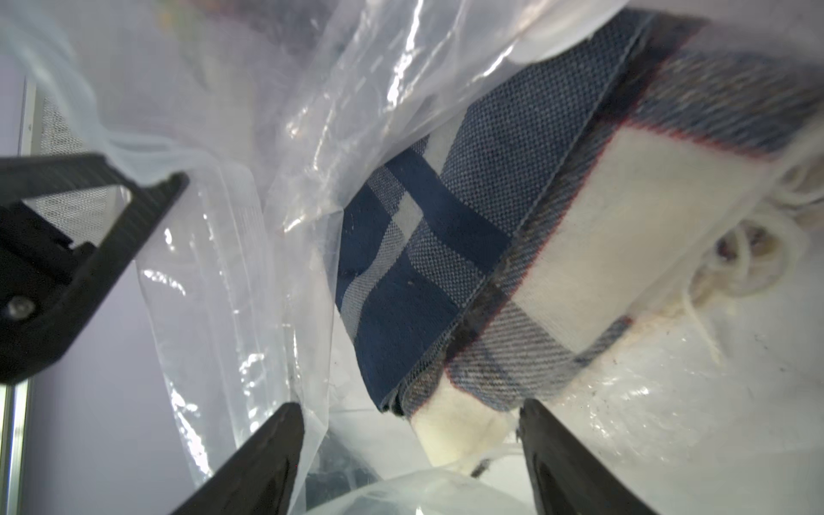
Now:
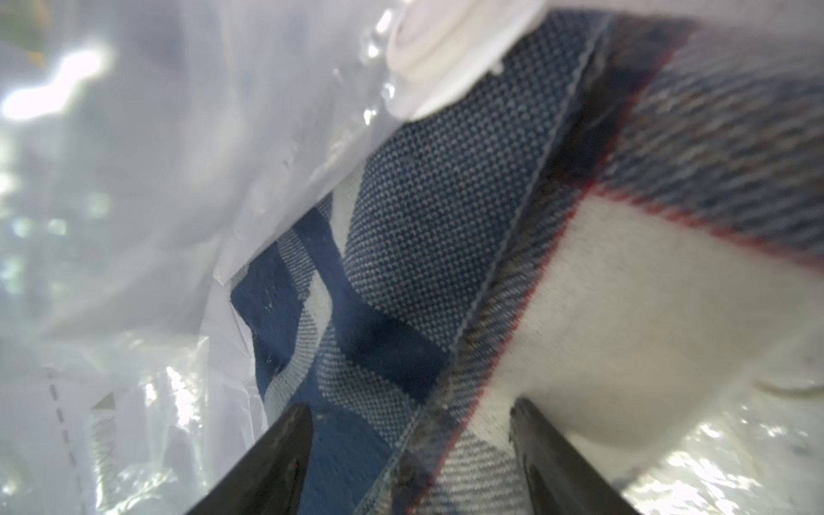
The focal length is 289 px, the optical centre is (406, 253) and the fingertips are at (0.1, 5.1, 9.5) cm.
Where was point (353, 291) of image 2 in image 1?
[448, 192]
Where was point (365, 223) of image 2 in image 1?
[465, 145]
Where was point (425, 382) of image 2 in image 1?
[491, 259]
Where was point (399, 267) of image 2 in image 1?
[486, 175]
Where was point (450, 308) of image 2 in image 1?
[517, 205]
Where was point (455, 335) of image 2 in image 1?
[518, 224]
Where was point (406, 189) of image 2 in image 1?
[498, 121]
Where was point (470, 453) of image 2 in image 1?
[509, 316]
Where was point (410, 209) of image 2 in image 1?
[499, 136]
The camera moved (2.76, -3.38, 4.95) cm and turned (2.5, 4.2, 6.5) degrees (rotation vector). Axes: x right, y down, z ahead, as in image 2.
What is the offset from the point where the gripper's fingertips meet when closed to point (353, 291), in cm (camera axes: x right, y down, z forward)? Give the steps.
Match in image 1: (448, 192)
Lens distortion: small, but non-square pixels can throw off triangulation
Depth ≈ 10.2 cm
Right of the camera = (x − centre x) × depth / focal length = (353 − 406) × 10.2 / 289 = -1.9 cm
Down from the camera = (y − centre y) × depth / focal length = (291 − 253) × 10.2 / 289 = 1.3 cm
From the fingertips = (right, down, depth) − fingertips = (-1.9, 1.3, 10.2) − (0.1, 5.1, 9.5) = (-2.0, -3.8, 0.7) cm
Between the fingers? no
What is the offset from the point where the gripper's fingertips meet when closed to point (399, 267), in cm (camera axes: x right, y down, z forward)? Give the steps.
Match in image 1: (486, 175)
Lens distortion: small, but non-square pixels can throw off triangulation
Depth ≈ 9.3 cm
Right of the camera = (x − centre x) × depth / focal length = (399 − 406) × 9.3 / 289 = -0.2 cm
Down from the camera = (y − centre y) × depth / focal length = (267 − 253) × 9.3 / 289 = 0.5 cm
From the fingertips = (right, down, depth) − fingertips = (-0.2, 0.5, 9.3) − (0.1, 5.1, 9.5) = (-0.3, -4.6, -0.2) cm
Between the fingers? no
